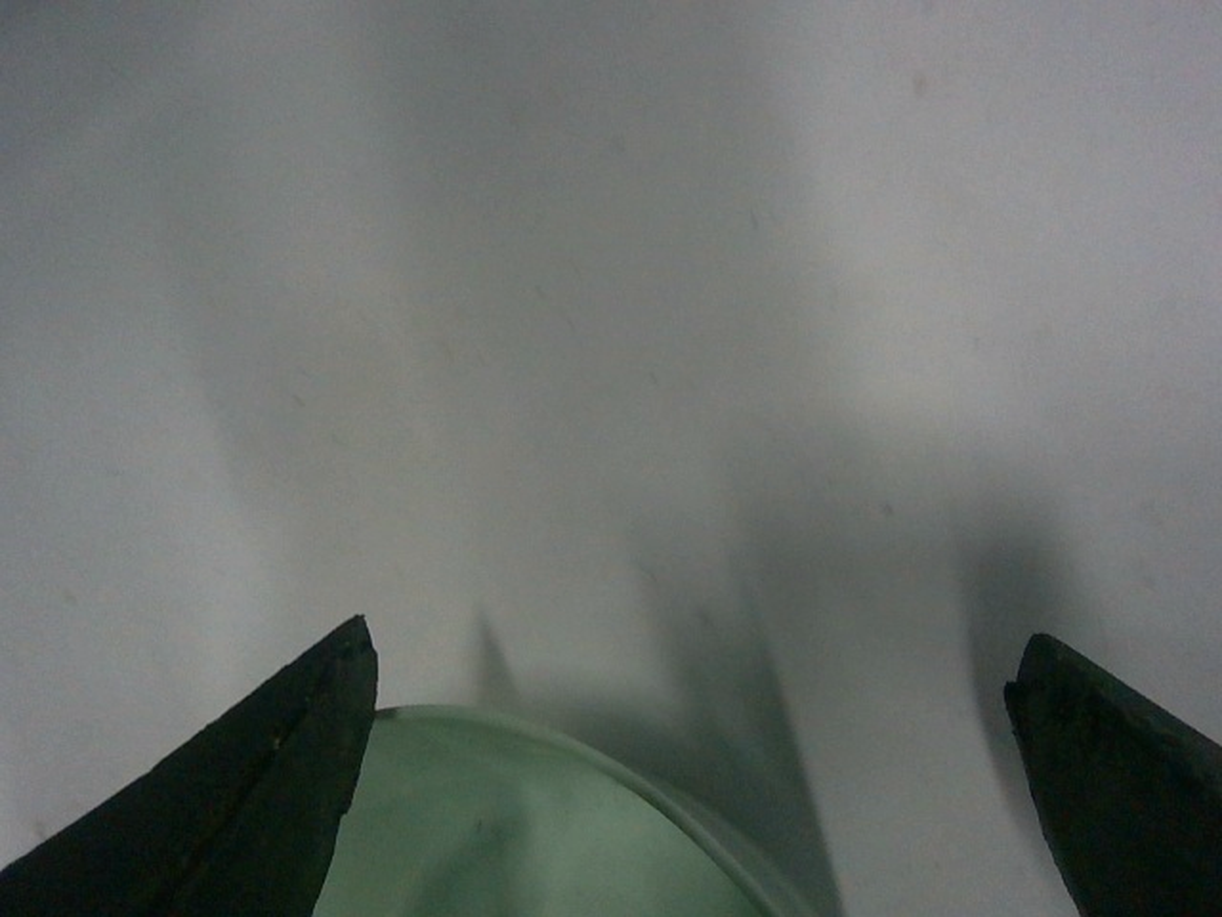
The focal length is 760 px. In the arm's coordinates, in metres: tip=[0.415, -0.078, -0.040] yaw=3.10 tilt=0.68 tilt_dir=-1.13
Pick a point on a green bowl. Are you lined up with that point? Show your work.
Green bowl: at (518, 824)
Spot straight below the gripper: (740, 624)
Error right in the image ≈ -0.041 m
Error up in the image ≈ -0.039 m
Image right, in the arm's axes = (cos(yaw), sin(yaw)) = (cos(3.10), sin(3.10)) = (-0.999, 0.042)
Image up, in the arm's axes = (-sin(yaw), cos(yaw)) = (-0.042, -0.999)
Move = error right × image right + error up × image up = -0.041 × (-0.999, 0.042) + (-0.039) × (-0.042, -0.999) = (0.043, 0.037) m
Goal = tip + move = (0.415, -0.078) + (0.043, 0.037) = (0.458, -0.041) m
Length of the move = √(0.043² + 0.037²) = 0.057 m
Lined up (within 0.02 m)? 0.057 ≥ 0.02, so no
